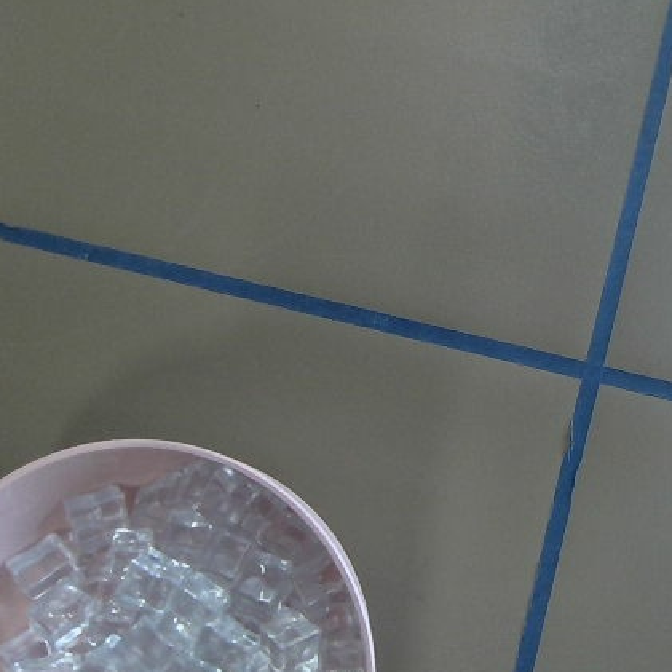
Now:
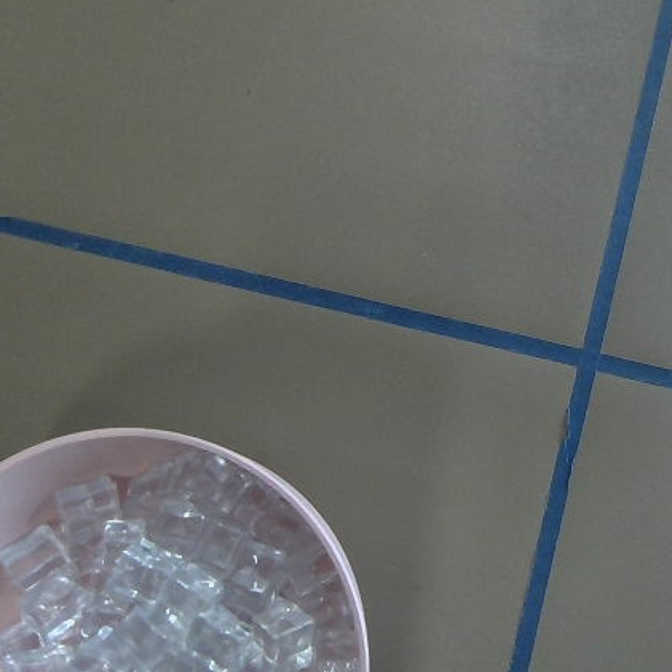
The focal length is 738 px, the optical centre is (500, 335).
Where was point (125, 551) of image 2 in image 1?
[133, 560]
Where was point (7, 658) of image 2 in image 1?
[15, 666]
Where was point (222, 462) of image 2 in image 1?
[230, 472]
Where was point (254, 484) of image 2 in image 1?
[261, 494]
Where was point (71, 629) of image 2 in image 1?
[78, 638]
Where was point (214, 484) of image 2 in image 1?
[222, 494]
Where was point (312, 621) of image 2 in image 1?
[318, 631]
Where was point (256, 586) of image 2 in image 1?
[262, 596]
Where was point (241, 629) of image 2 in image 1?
[248, 638]
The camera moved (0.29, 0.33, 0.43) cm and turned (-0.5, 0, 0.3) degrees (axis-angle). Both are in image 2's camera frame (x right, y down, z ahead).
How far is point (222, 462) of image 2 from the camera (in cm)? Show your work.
Match in image 1: (230, 472)
Lens distortion: small
Without the rotation = (230, 472) rotated by (0.5, 0, -0.3) degrees = (231, 467)
Shift in x = 231 - 222 = 9 px, too small to triangulate
Estimated depth ≈ 33.4 cm
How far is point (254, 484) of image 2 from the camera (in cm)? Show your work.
Match in image 1: (261, 494)
Lens distortion: small
Without the rotation = (261, 494) rotated by (0.5, 0, -0.3) degrees = (262, 489)
Shift in x = 262 - 254 = 8 px, too small to triangulate
Estimated depth ≈ 34.1 cm
